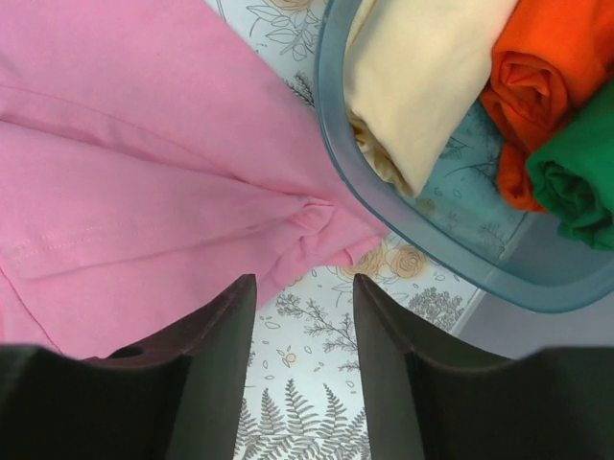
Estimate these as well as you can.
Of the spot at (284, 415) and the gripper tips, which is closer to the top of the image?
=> the gripper tips
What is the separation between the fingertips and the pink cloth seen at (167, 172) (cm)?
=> 12.3
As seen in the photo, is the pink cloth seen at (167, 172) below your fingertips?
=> no
